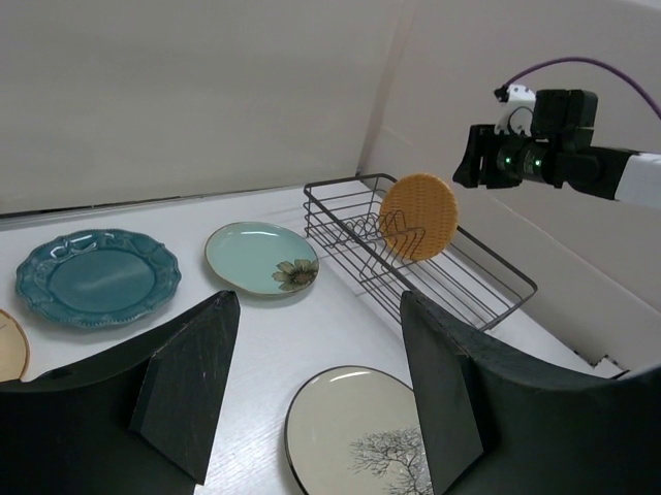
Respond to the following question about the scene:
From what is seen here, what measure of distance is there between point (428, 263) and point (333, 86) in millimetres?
453

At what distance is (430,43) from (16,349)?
3.067 feet

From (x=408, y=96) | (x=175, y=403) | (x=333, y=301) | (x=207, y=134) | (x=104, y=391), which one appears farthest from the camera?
(x=408, y=96)

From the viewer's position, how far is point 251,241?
749 millimetres

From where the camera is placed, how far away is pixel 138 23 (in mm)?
598

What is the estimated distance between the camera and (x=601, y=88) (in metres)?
0.684

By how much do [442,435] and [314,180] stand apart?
0.993 metres

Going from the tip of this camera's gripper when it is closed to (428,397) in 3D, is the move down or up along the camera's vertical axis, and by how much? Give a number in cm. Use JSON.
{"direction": "down", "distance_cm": 2.4}

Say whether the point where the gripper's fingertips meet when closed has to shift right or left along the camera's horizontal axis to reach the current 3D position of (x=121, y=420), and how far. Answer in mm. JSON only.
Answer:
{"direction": "left", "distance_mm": 31}

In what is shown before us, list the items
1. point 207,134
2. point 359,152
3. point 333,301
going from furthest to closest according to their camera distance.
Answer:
1. point 359,152
2. point 207,134
3. point 333,301

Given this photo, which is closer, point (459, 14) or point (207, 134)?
point (207, 134)

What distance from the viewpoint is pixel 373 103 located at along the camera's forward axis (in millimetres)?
1031

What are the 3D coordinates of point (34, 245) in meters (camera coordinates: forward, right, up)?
(0.600, -0.448, 0.011)

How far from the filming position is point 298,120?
906mm

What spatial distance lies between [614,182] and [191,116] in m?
0.669

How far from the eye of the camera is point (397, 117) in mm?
1026

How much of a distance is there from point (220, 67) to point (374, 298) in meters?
0.499

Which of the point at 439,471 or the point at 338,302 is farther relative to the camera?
the point at 338,302

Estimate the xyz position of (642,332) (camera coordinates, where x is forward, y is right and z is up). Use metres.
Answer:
(0.735, 0.569, -0.146)

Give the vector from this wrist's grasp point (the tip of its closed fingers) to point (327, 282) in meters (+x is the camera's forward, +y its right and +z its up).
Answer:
(0.583, -0.004, -0.035)

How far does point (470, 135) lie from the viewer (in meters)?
0.631

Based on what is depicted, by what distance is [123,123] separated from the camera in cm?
66.8

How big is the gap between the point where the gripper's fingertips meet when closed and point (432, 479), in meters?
0.069

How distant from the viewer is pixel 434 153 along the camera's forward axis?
978 mm

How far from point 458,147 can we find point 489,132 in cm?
32.6

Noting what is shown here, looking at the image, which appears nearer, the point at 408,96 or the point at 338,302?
the point at 338,302

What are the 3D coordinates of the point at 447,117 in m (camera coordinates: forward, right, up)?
(0.923, 0.262, 0.313)
